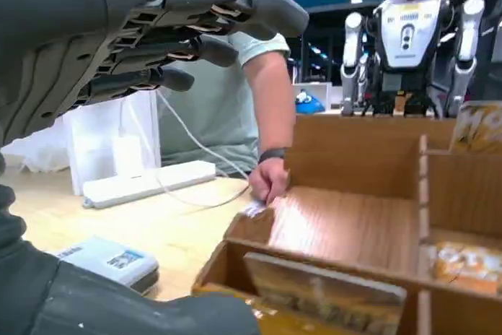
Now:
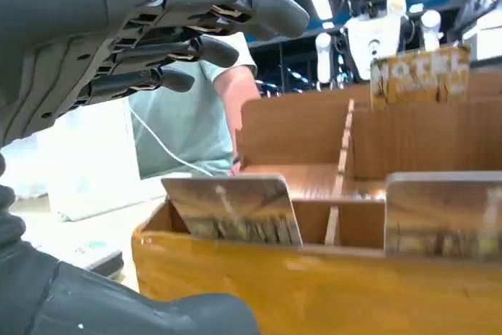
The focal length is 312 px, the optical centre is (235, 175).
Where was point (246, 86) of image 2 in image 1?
[278, 75]
